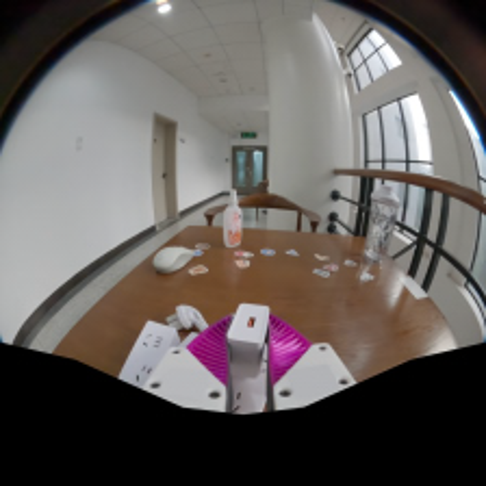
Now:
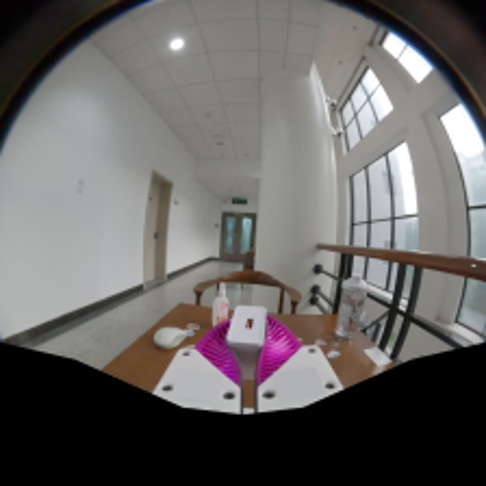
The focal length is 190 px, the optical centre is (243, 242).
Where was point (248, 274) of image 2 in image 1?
[263, 198]
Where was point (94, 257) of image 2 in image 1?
[101, 206]
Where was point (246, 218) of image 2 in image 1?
[257, 150]
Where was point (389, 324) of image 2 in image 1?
[418, 252]
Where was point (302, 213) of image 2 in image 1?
[317, 138]
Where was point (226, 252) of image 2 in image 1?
[239, 186]
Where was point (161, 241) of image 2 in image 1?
[170, 181]
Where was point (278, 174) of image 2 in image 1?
[289, 100]
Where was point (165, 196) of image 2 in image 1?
[171, 136]
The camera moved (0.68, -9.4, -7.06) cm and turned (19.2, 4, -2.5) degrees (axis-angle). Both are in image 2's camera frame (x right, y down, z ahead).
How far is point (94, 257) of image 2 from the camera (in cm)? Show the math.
Match in image 1: (101, 206)
Lens distortion: too large to triangulate
Estimated depth ≈ 174.6 cm
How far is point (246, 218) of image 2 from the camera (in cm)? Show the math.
Match in image 1: (257, 150)
Lens distortion: too large to triangulate
Estimated depth ≈ 759.5 cm
